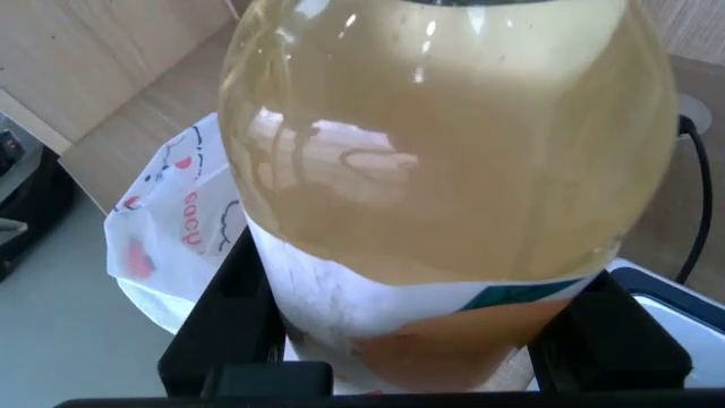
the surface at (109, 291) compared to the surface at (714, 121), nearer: surface at (714, 121)
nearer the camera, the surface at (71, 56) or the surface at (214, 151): surface at (214, 151)
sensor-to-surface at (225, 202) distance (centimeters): 31.8
